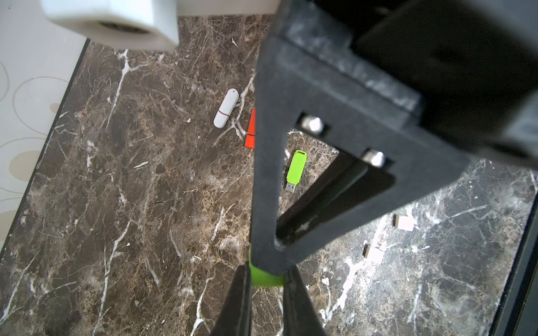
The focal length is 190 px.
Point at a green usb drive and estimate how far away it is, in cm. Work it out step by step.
Position in the image: (299, 155)
Edges: (289, 191), (302, 151)
Size in the image = sqrt((302 - 289)^2 + (191 - 151)^2) = 42 px
Actual size: about 5.5 cm
Depth = focal length * actual size / size in the image = 190 * 5.5 / 42 = 24.9 cm
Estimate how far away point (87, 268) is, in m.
0.306
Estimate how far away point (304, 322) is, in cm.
6.1
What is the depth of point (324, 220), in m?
0.073
